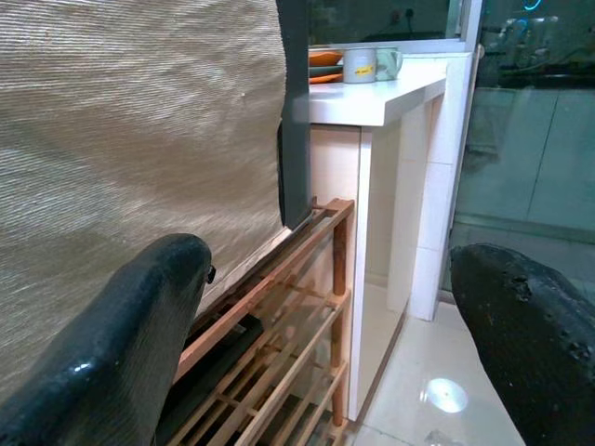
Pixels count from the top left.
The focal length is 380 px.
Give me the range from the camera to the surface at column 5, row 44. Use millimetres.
171 millimetres.
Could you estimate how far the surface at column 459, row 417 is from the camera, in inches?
35.3 inches.
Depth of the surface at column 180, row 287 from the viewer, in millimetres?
82 millimetres.
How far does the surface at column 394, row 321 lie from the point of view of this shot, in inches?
38.7 inches.
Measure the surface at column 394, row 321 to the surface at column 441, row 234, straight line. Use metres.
0.276 metres.
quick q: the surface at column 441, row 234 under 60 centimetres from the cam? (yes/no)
No.
